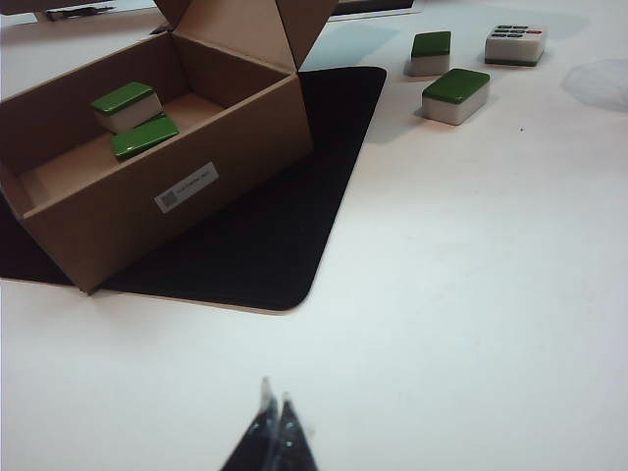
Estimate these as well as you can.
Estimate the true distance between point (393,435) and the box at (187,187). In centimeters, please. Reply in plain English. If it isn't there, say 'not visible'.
Just about 18.4 centimeters.
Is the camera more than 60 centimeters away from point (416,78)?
Nope.
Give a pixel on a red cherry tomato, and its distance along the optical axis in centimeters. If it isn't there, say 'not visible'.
not visible
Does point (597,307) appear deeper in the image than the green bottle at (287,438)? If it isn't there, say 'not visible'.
not visible
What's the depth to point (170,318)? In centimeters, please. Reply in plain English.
24.6 centimeters.
